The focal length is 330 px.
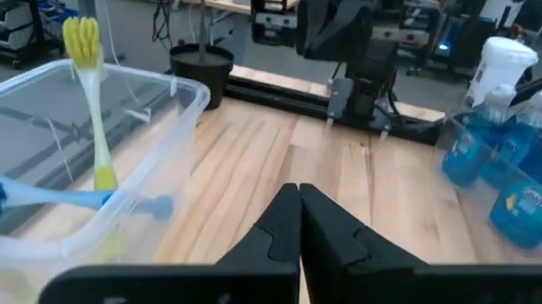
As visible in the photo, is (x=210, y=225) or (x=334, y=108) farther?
(x=334, y=108)

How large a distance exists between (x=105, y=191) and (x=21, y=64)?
2899 mm

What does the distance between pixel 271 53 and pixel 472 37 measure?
225.7 cm

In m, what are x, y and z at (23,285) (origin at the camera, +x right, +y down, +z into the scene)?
(-0.167, 0.090, 0.224)

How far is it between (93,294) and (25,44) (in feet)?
10.551

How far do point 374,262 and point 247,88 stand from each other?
694 mm

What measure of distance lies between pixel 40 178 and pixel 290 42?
325 millimetres

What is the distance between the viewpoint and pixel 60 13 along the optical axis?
9.508 ft

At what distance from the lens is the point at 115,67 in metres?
0.385

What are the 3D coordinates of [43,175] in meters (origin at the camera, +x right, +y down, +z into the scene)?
(-0.264, 0.027, 0.384)

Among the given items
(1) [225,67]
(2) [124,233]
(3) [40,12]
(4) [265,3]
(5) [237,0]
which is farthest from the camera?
(3) [40,12]

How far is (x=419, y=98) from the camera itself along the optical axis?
3.194 metres

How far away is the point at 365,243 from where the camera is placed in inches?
2.63

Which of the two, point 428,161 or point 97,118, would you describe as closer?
point 97,118

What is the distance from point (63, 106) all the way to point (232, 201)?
0.236m

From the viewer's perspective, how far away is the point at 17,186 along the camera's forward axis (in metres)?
0.224

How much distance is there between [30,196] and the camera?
0.773 ft

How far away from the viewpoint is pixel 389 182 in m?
0.531

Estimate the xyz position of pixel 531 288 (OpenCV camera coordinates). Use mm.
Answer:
(28, 14, 35)

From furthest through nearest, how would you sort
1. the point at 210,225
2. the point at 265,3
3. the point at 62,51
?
the point at 62,51 → the point at 210,225 → the point at 265,3

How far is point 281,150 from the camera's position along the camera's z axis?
56.3 centimetres

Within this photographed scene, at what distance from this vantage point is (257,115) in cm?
65.2

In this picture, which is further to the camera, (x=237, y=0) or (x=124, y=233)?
(x=237, y=0)
